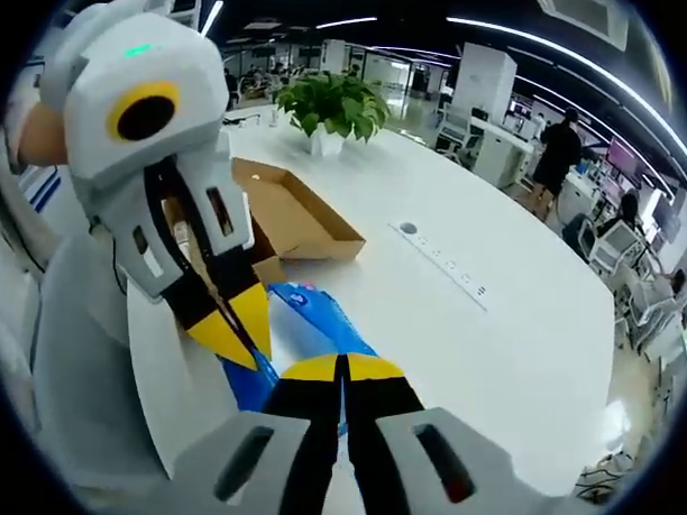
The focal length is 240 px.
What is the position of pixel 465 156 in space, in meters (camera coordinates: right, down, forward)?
(1.732, -1.420, 2.811)

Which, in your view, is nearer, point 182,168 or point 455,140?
point 182,168

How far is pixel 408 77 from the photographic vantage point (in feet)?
14.65

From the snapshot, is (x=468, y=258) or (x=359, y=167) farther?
(x=359, y=167)

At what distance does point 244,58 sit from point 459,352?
275.35 inches

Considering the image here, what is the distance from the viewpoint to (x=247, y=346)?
117mm

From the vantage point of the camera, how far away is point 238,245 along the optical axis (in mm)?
111

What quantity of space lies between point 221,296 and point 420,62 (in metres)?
6.50

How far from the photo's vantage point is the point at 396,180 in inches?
27.01

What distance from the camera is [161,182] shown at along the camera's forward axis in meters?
0.10

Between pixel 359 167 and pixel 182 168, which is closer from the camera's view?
pixel 182 168

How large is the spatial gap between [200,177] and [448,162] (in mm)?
1031

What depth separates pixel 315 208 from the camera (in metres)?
0.48

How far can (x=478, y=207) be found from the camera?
641mm

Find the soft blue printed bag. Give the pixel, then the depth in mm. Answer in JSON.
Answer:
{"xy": [308, 322], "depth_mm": 152}

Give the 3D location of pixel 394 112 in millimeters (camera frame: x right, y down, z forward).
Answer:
(1171, -3288, 4565)

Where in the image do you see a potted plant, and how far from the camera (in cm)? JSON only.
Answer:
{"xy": [332, 103], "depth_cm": 59.4}

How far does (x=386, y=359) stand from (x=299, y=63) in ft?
22.78

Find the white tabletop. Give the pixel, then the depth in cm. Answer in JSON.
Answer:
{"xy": [510, 322], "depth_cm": 35.4}

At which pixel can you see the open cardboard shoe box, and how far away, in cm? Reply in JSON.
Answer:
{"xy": [296, 214], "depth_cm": 47.4}

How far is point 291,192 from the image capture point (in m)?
0.54
